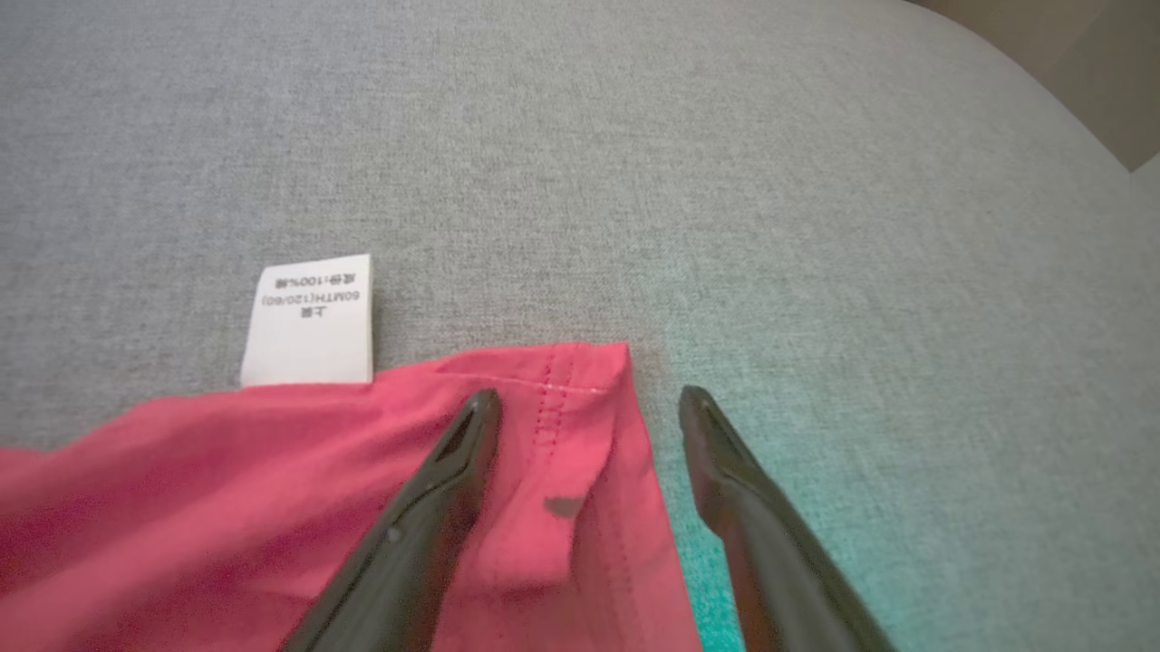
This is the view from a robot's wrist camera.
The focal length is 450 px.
Query: Any idea how wide the white label at (x=308, y=342) is?
A: 28.3 cm
B: 5.9 cm
C: 13.0 cm
D: 2.7 cm
Result: D: 2.7 cm
Query: Estimate depth: the garment at (x=183, y=523).
A: 14.8 cm
B: 4.6 cm
C: 26.7 cm
D: 8.2 cm
Result: D: 8.2 cm
Query: What's the distance to the white label at (x=308, y=342) from the camera position?
A: 10.2 cm
B: 18.1 cm
C: 32.3 cm
D: 57.6 cm
Result: A: 10.2 cm
Query: distance from the white label at (x=308, y=342) to the garment at (x=183, y=523)?
A: 8.1 cm
B: 4.1 cm
Result: B: 4.1 cm
